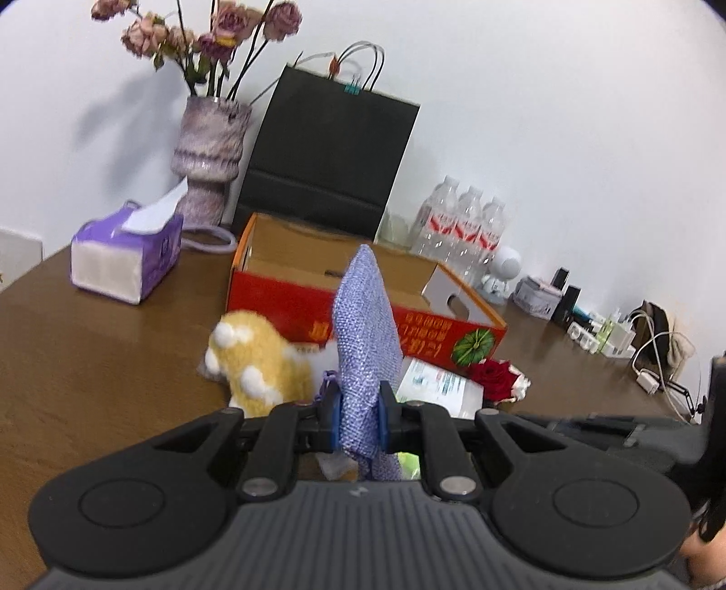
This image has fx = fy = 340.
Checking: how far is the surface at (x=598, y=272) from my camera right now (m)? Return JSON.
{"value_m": 0.854}
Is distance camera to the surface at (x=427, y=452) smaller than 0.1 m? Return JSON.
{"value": true}
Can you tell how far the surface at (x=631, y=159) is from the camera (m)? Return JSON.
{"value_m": 0.695}
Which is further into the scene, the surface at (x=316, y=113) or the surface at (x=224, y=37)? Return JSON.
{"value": "surface at (x=316, y=113)"}
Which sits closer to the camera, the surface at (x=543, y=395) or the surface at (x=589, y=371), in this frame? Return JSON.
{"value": "surface at (x=543, y=395)"}
